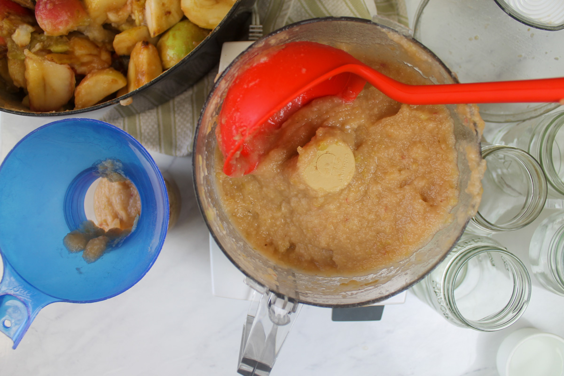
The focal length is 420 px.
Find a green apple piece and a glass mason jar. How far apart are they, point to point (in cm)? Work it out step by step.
Green apple piece: pixel (179, 42), depth ≈ 33.4 cm
Glass mason jar: pixel (477, 285), depth ≈ 38.6 cm
Offset in the image plane ≈ 33.3 cm
Depth offset = 38.6 - 33.4 = 5.2 cm
Straight-line distance = sqrt(offset in the image plane^2 + depth offset^2) = sqrt(33.3^2 + 5.2^2) = 33.7 cm
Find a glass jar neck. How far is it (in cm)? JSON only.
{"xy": [508, 266], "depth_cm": 36.1}
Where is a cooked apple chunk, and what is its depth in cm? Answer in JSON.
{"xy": [47, 82], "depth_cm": 32.9}
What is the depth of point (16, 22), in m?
0.335
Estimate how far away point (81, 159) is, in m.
0.335
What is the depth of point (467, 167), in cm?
30.6
